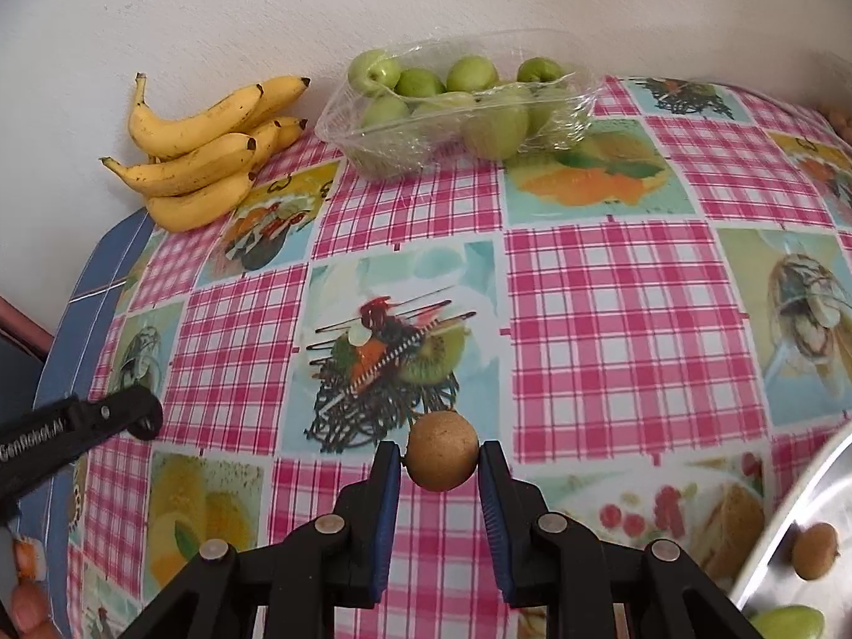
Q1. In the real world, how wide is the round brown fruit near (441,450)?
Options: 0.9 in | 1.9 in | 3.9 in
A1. 0.9 in

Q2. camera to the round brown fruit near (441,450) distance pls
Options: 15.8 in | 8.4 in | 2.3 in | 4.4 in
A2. 4.4 in

